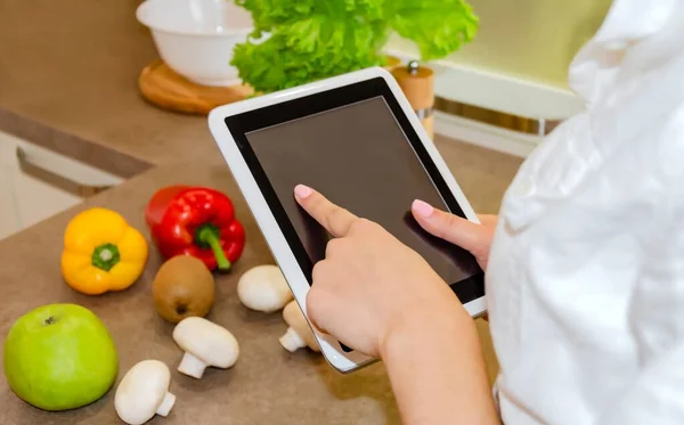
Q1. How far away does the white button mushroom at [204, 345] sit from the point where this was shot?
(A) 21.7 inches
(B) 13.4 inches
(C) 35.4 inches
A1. C

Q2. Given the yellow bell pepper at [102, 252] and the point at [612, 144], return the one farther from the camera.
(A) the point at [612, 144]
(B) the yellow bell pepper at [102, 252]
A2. B

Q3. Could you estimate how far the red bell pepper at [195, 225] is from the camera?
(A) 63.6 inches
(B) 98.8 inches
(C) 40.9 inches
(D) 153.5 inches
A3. C

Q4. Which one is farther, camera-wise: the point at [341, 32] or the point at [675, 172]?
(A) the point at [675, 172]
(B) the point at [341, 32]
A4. B

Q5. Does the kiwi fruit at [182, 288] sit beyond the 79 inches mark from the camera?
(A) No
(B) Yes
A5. A

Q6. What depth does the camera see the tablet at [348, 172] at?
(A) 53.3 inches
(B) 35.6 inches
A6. B

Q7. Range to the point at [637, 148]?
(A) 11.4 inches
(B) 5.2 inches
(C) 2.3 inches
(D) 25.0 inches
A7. D

